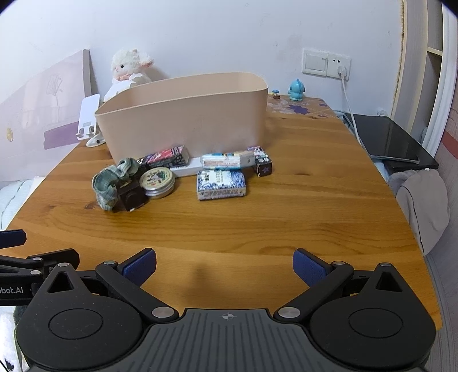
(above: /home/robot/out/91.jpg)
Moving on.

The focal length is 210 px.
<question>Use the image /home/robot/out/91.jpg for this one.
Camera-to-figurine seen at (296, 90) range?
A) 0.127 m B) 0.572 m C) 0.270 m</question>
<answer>B) 0.572 m</answer>
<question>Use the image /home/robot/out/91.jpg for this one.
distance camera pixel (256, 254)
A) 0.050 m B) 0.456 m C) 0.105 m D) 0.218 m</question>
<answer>D) 0.218 m</answer>
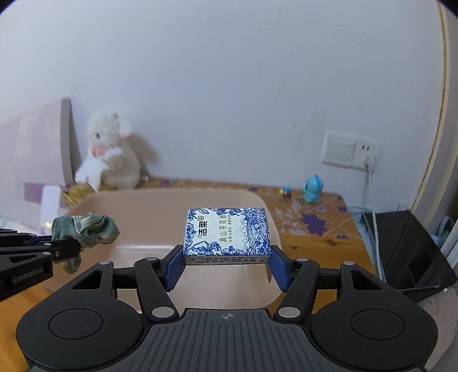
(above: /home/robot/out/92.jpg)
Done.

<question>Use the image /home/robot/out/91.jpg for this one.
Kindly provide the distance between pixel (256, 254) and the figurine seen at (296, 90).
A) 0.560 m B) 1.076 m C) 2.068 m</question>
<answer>A) 0.560 m</answer>
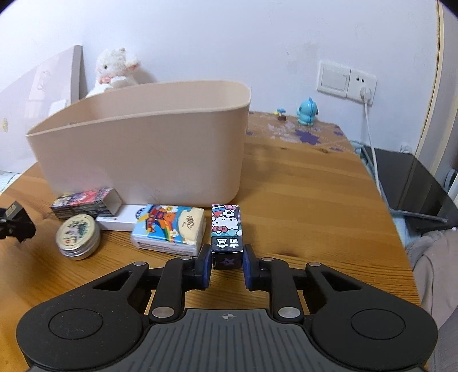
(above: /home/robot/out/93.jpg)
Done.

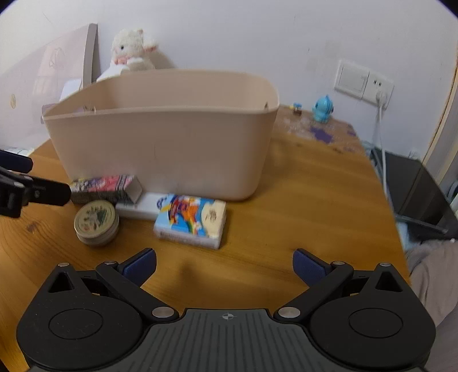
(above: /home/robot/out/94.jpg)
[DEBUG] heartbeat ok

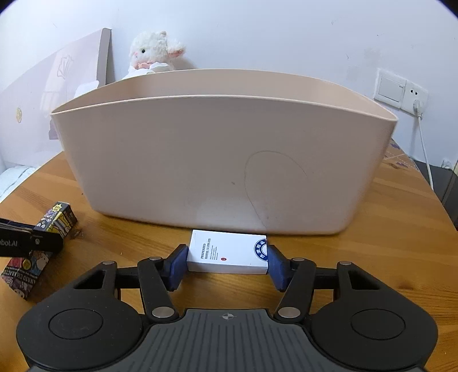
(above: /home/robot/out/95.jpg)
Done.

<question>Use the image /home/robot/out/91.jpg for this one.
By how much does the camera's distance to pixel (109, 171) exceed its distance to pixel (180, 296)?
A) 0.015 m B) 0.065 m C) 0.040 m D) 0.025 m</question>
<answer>B) 0.065 m</answer>
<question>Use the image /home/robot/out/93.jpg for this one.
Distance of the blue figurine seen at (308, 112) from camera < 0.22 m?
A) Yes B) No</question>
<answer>B) No</answer>
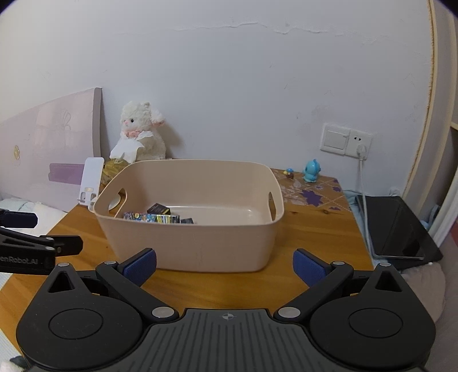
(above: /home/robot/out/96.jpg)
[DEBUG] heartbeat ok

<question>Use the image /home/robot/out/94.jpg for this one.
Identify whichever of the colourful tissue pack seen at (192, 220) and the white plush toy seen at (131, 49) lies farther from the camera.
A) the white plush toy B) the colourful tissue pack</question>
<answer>A) the white plush toy</answer>
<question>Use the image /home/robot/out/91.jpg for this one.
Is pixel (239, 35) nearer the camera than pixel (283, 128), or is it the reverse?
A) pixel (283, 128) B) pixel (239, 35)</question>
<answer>A) pixel (283, 128)</answer>
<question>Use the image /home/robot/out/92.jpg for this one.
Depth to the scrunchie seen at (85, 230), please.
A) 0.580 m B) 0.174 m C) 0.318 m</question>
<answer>B) 0.174 m</answer>
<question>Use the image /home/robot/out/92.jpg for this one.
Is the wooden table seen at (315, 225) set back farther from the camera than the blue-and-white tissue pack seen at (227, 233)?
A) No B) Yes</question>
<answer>B) Yes</answer>
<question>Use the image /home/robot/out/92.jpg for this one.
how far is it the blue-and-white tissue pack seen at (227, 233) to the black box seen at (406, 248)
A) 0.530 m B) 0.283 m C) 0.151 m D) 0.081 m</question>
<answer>A) 0.530 m</answer>
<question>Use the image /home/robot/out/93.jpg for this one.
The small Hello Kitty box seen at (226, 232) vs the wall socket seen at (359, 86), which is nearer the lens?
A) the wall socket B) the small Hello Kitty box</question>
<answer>B) the small Hello Kitty box</answer>
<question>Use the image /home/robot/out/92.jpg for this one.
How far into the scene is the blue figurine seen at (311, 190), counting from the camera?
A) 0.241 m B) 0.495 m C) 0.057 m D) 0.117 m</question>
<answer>B) 0.495 m</answer>
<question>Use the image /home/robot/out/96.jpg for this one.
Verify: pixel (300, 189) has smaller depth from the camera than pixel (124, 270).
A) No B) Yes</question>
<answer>A) No</answer>
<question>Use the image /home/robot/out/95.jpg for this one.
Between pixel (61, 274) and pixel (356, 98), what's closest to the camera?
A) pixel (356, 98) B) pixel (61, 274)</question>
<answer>B) pixel (61, 274)</answer>
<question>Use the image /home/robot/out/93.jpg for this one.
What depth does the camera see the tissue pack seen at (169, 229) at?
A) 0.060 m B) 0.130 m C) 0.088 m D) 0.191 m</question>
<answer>D) 0.191 m</answer>
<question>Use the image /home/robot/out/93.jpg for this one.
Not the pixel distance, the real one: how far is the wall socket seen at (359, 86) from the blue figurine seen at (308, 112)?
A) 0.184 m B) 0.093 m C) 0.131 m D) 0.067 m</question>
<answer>A) 0.184 m</answer>
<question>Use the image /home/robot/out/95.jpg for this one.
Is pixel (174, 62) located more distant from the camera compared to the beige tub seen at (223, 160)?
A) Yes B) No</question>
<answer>A) Yes</answer>
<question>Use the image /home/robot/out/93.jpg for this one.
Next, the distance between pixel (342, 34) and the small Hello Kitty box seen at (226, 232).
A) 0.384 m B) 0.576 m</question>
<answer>B) 0.576 m</answer>
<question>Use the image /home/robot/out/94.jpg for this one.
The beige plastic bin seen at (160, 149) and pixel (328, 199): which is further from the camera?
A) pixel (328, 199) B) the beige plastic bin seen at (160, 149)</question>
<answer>A) pixel (328, 199)</answer>
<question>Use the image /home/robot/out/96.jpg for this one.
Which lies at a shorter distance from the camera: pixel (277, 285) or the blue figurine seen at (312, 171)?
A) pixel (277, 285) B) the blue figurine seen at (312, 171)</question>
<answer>A) pixel (277, 285)</answer>
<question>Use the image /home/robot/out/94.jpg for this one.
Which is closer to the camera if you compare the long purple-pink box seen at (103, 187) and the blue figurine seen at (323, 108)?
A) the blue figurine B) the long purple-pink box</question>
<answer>B) the long purple-pink box</answer>
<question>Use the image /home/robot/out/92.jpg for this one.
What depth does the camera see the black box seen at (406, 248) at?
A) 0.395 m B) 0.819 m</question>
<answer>A) 0.395 m</answer>
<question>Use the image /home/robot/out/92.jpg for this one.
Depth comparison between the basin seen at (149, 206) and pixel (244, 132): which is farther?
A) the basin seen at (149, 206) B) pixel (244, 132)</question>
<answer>B) pixel (244, 132)</answer>
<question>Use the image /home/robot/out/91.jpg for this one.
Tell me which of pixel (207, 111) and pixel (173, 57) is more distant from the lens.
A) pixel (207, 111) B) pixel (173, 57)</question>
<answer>B) pixel (173, 57)</answer>
